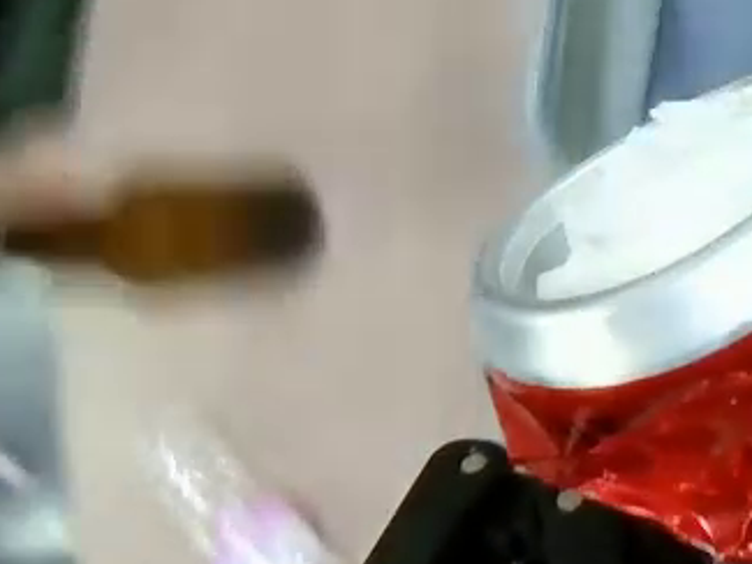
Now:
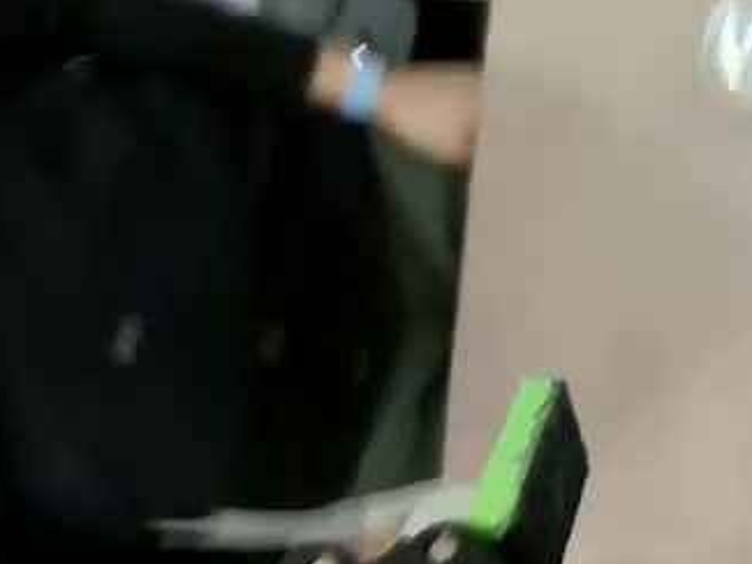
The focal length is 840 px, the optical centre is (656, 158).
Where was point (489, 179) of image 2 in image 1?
out of view
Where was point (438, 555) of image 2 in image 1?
on the gripper
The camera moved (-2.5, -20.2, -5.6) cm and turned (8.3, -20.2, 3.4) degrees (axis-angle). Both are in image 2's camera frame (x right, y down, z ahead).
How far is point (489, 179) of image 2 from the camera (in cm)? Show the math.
Match in image 1: out of view, so can't triangulate
Estimated depth ≈ 59.1 cm
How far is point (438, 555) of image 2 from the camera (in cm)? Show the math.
Match in image 1: it moves with the camera, so can't triangulate
Estimated depth ≈ 9.7 cm
